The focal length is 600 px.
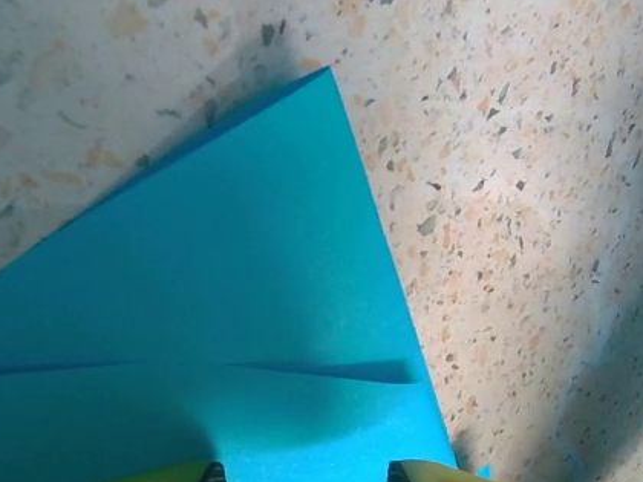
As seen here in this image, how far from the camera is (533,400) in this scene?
15.7cm

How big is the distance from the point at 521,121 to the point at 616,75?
3.4 cm

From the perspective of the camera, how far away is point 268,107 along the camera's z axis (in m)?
0.075

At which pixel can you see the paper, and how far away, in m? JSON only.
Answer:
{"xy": [233, 283], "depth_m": 0.079}

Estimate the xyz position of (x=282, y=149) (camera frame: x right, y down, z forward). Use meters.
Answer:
(-0.005, -0.012, 0.078)

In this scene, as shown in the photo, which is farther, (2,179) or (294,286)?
(294,286)

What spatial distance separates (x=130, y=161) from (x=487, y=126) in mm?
67

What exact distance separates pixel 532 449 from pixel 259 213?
12.7 cm

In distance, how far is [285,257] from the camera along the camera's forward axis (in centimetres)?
8.4

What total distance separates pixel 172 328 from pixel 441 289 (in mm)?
58

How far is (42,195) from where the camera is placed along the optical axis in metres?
0.063

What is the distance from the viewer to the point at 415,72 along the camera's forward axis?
9.3cm

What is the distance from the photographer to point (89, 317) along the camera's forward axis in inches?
2.66

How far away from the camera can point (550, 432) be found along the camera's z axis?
171 mm

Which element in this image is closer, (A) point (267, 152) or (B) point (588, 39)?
(A) point (267, 152)

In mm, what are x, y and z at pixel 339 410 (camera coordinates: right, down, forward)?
(3, 29, 102)

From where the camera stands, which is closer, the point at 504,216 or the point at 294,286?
the point at 294,286

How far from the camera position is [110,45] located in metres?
0.063
